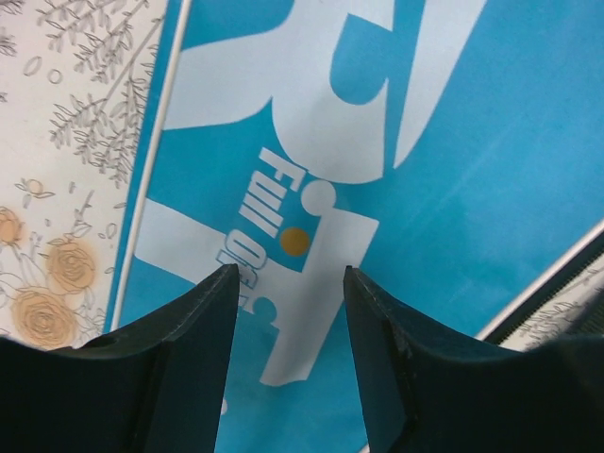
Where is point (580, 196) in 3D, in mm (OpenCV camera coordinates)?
(117, -14, 149)

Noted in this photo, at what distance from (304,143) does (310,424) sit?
0.483 ft

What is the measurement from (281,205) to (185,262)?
0.058m

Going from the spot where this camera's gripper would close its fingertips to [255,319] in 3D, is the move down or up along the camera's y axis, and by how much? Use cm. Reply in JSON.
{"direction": "down", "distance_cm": 2.7}

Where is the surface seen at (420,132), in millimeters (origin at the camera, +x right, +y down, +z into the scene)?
(51, -40, 150)

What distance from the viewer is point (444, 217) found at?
159mm

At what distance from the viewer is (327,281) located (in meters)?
0.175

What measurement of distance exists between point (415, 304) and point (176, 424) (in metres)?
0.126

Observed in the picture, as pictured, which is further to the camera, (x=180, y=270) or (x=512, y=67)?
(x=180, y=270)

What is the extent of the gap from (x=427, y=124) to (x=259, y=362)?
0.140m

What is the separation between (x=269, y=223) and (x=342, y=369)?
0.272ft

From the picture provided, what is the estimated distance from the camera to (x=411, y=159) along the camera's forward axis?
0.505 feet

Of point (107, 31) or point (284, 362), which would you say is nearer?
point (107, 31)

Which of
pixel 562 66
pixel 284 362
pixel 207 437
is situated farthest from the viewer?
pixel 284 362

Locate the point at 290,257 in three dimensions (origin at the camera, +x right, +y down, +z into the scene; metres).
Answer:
(-0.002, 0.013, 0.174)

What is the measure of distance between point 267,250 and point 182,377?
9.9cm

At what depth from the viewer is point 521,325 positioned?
17.0 cm

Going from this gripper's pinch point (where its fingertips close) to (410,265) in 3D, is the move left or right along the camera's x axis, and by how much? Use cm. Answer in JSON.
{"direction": "right", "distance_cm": 5.3}

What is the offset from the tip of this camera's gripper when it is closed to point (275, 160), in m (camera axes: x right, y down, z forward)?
(-0.007, -0.048, 0.014)

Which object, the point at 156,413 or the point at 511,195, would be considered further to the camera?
the point at 511,195

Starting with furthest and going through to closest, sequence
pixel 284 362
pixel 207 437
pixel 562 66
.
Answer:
pixel 284 362, pixel 562 66, pixel 207 437

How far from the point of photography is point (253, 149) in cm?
16.3

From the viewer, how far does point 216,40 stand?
0.153 m

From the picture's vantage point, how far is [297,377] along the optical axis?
7.55 inches

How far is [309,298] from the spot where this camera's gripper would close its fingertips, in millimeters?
34

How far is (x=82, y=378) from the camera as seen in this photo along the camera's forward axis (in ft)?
0.149

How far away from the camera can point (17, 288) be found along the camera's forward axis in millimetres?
203
